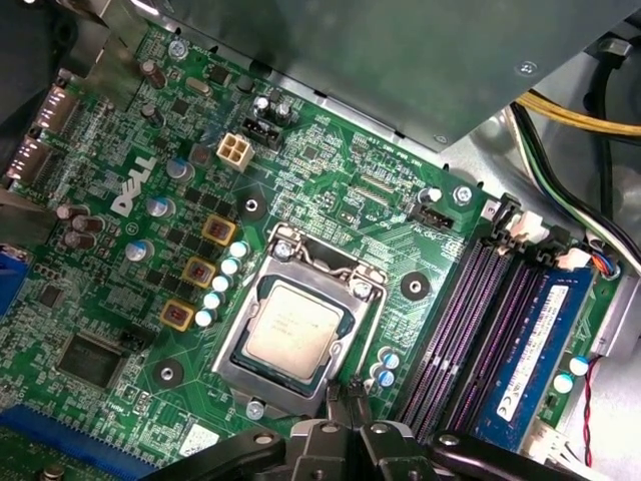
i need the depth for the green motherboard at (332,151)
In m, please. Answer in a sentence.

The depth of the green motherboard at (332,151) is 0.165 m.

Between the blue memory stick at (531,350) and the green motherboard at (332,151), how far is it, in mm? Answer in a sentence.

The vector from the green motherboard at (332,151) to the blue memory stick at (531,350) has a length of 109 mm.

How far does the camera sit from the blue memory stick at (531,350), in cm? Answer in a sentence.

Measured from the camera, the blue memory stick at (531,350) is 14.6 cm away.

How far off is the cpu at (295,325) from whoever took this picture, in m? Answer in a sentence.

The estimated depth of the cpu at (295,325) from the camera is 0.155 m.

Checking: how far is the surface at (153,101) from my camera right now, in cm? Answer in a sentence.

The depth of the surface at (153,101) is 16.2 cm.

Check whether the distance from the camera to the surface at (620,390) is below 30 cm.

yes

